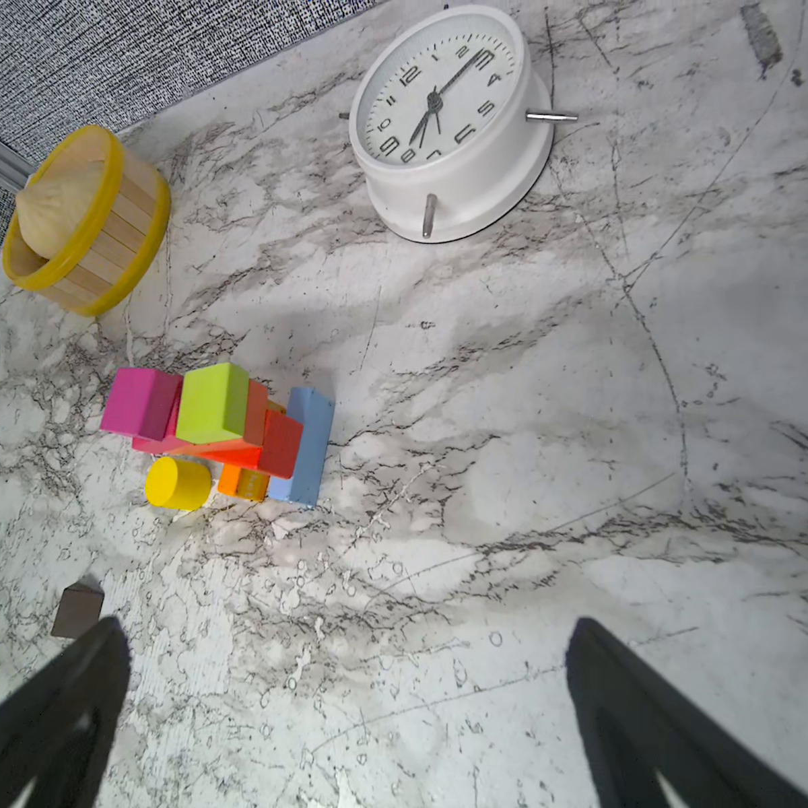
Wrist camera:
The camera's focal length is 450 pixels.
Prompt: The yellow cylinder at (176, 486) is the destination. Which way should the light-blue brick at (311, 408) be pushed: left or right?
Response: left

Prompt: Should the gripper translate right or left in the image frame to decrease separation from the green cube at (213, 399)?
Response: left

